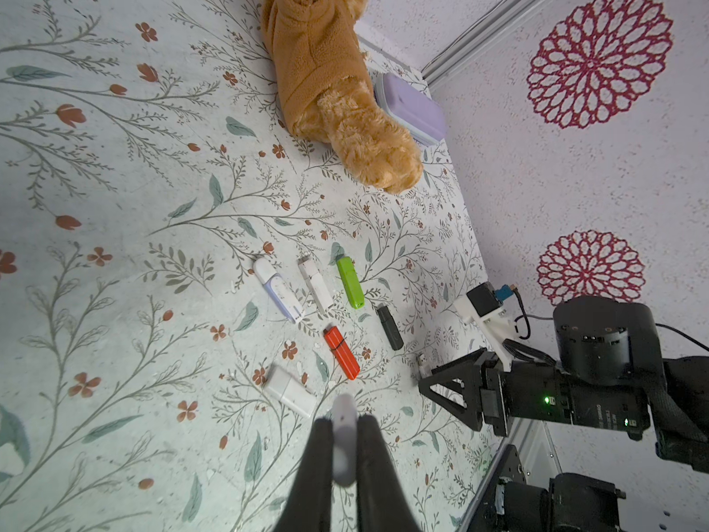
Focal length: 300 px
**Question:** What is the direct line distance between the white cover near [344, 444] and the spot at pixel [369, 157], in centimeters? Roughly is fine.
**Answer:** About 26 cm.

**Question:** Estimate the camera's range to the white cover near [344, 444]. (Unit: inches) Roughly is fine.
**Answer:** Approximately 3 in.

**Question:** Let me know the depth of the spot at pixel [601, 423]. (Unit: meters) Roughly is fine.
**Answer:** 0.28 m, roughly.

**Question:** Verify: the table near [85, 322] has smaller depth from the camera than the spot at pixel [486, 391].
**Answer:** yes

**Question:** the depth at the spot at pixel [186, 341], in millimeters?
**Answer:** I'd say 229 mm.

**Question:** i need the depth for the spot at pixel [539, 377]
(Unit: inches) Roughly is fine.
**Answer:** About 12 in from the camera.

